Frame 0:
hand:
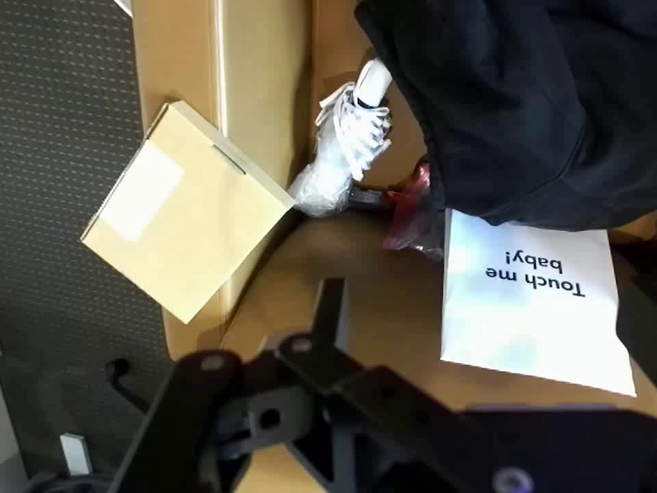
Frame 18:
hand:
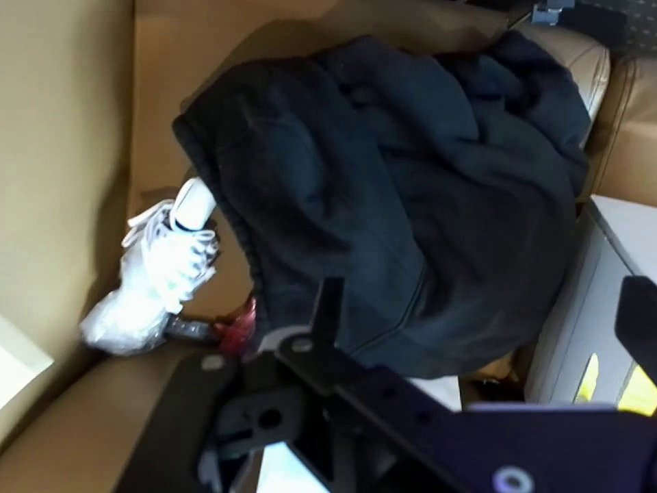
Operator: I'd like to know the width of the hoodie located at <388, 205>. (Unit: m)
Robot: 0.395 m
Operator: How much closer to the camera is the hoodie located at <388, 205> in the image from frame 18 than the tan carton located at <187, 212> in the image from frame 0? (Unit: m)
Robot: 0.082 m
